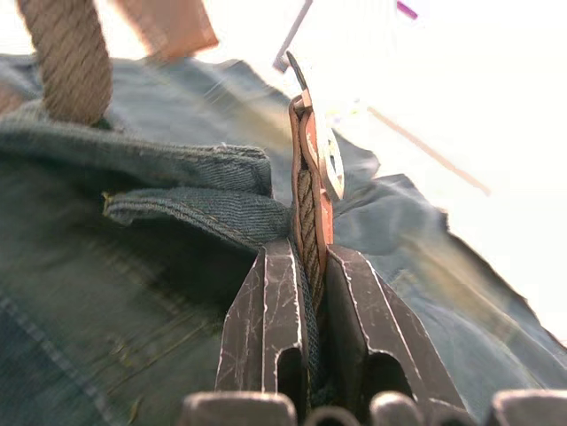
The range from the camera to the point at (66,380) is 107 mm.
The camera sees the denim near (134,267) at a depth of 147 mm.
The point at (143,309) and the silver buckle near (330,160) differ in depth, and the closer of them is the silver buckle near (330,160).
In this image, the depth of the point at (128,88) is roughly 286 mm.
